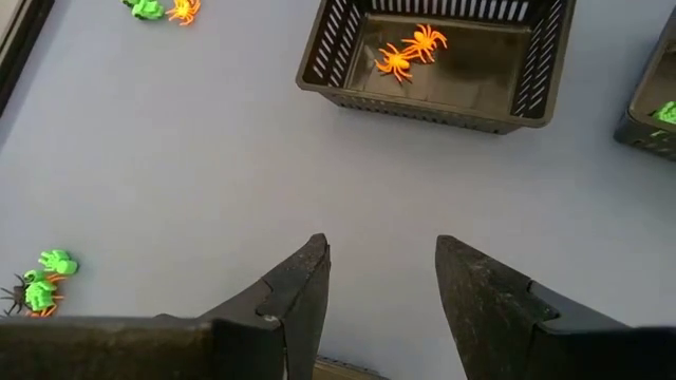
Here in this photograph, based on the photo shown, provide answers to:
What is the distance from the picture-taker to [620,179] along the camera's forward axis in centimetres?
21.8

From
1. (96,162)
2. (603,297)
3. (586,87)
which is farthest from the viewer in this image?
(96,162)

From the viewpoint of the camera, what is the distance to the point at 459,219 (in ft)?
0.771

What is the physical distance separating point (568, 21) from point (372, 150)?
0.141 m

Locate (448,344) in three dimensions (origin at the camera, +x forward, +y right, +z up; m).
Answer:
(0.219, 0.069, -0.097)

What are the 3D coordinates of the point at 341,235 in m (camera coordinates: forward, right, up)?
(0.251, 0.000, -0.031)

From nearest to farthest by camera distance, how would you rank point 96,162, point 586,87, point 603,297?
point 603,297 < point 586,87 < point 96,162

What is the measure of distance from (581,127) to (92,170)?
0.406 meters

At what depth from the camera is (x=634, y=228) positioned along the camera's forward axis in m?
0.210

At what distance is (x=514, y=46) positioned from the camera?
0.249 metres

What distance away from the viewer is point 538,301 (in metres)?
0.063

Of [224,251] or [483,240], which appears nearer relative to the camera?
[483,240]

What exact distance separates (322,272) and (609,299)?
0.207 metres

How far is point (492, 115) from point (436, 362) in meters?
0.157

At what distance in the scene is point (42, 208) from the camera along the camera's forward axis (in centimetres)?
32.1

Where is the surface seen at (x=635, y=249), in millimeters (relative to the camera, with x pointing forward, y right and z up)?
(208, 180, -34)

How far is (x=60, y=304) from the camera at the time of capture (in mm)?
293

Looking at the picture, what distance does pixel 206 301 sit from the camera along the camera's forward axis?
0.263m

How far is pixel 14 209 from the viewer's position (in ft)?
1.080

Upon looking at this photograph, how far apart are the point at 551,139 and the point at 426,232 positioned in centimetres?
10.7

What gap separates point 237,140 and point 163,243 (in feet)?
0.344

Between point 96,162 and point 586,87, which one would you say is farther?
point 96,162
